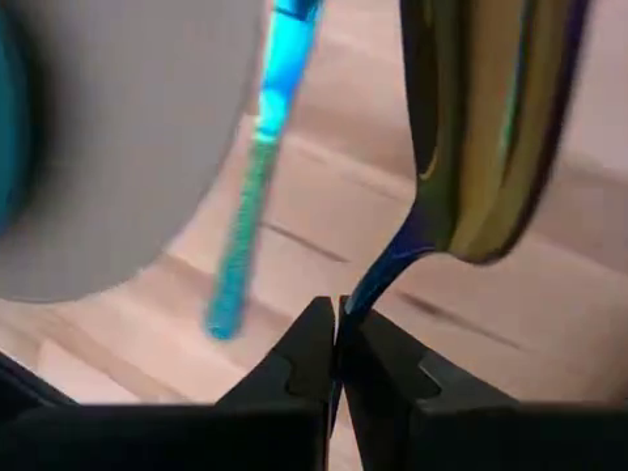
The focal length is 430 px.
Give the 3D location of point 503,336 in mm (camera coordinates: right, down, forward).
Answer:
(86, 46, 197)

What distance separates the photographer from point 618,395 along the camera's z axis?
189mm

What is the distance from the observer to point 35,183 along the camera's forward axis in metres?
0.25

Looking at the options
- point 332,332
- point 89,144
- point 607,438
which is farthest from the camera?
point 89,144

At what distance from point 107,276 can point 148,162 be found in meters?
0.08

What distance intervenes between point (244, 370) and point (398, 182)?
13.8 centimetres

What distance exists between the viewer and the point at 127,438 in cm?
3.3

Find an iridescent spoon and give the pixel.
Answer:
(486,145)

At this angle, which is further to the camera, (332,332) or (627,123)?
(627,123)

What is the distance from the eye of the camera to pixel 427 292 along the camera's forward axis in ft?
0.66

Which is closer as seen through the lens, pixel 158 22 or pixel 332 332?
pixel 332 332

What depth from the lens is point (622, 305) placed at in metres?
0.18

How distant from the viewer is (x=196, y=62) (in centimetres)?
20.6

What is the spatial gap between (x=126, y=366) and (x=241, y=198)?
0.471 feet

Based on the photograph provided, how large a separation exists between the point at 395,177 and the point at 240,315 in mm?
112

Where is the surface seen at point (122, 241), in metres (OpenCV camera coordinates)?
(-0.113, 0.004, 0.243)

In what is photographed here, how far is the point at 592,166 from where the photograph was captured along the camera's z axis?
0.17 meters

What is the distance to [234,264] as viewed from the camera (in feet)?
0.74
